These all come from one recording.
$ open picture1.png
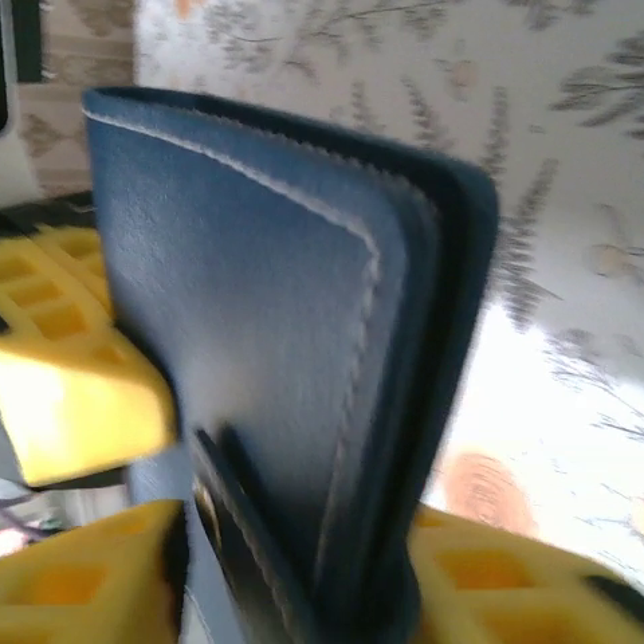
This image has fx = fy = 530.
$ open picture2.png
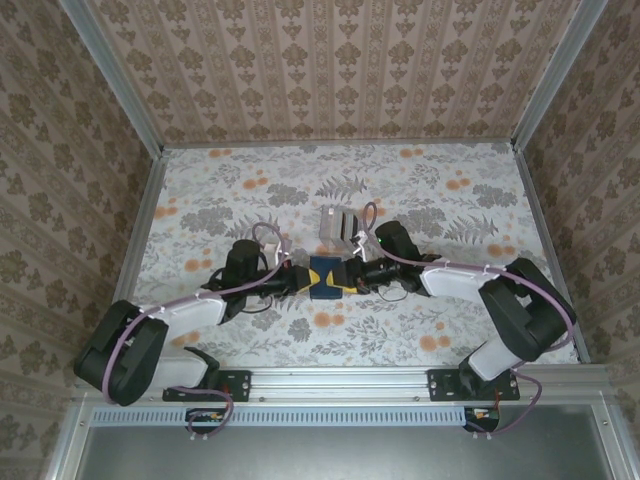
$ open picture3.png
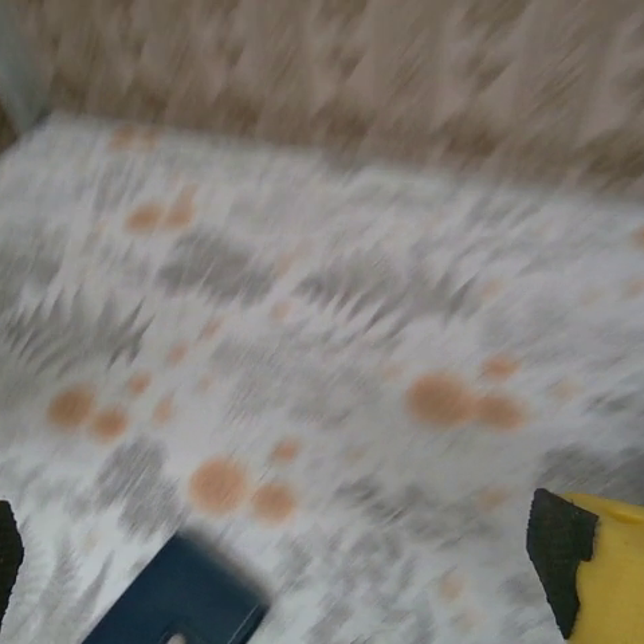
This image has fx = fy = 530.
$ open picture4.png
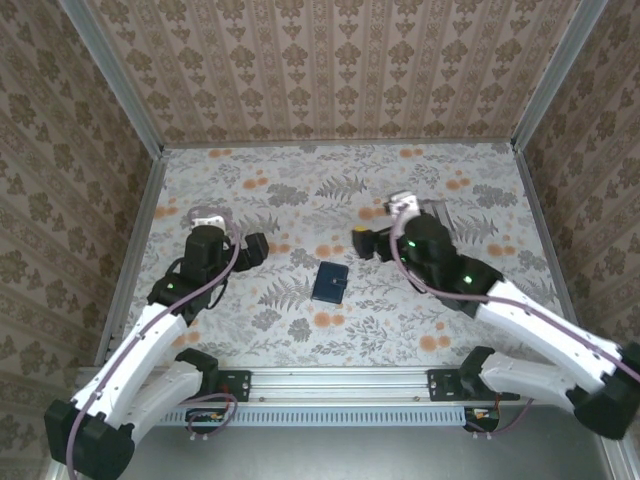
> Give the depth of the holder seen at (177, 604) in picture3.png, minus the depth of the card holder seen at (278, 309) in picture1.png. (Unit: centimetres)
25 cm.
